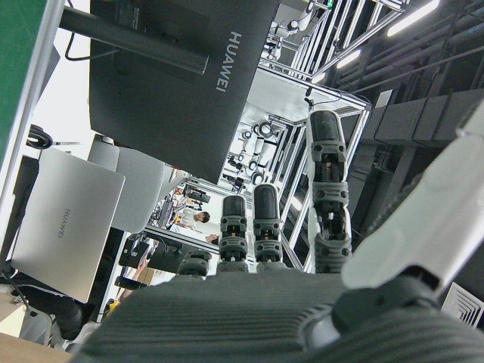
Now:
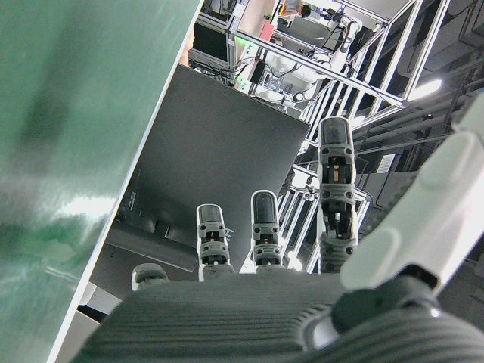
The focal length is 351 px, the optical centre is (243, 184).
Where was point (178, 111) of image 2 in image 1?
out of view
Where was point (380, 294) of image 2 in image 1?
on the gripper
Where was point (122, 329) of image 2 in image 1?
on the gripper
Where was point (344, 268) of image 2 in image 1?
on the gripper
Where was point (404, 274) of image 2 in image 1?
on the gripper
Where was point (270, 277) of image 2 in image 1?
on the gripper
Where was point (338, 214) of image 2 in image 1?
moved
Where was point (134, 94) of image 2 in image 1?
out of view
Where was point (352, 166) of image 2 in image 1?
moved
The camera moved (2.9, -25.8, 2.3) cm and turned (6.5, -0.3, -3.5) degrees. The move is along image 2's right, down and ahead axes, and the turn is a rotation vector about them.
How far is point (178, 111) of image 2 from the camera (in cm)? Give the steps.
Match in image 1: out of view, so can't triangulate
Estimated depth: about 53.0 cm
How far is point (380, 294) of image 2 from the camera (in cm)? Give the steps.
Match in image 1: it moves with the camera, so can't triangulate
Estimated depth: about 6.7 cm
